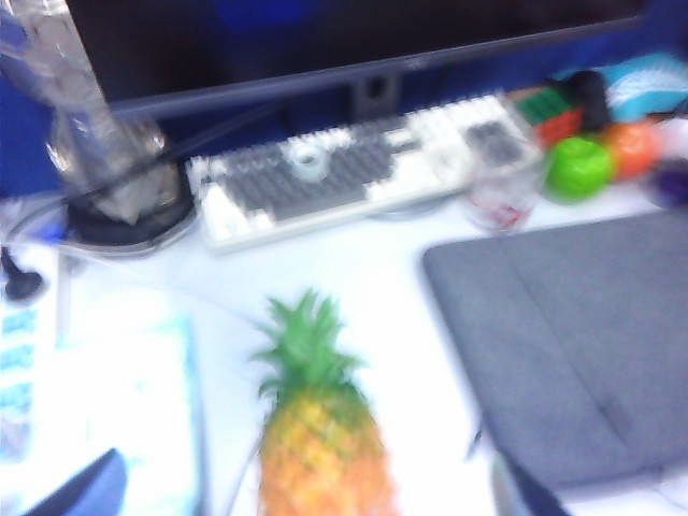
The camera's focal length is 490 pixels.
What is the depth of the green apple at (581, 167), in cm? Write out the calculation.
True size: about 7.5 cm
Opposite edges: (577, 199), (585, 137)
Apparent size = sqrt((585 - 577)^2 + (199 - 137)^2) = 63 px
Depth = focal length * true size / apparent size = 490 * 7.5 / 63 = 58.3 cm
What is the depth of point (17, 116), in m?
0.568
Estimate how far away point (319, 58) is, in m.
0.483
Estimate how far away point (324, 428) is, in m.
0.325
